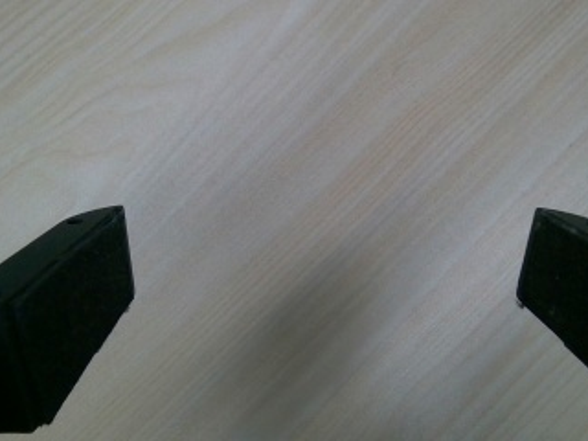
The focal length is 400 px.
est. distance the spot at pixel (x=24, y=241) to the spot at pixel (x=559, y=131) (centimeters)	22
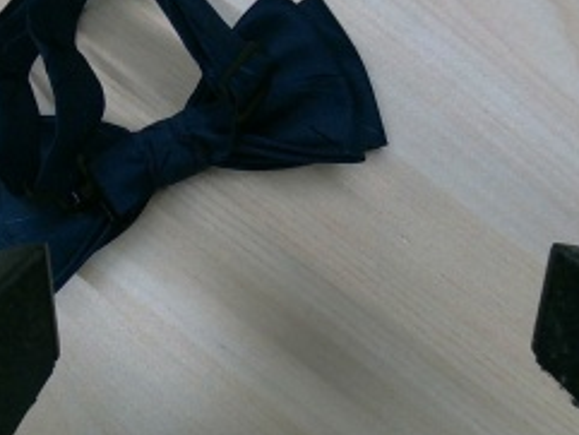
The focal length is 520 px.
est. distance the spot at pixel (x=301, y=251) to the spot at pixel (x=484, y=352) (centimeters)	6
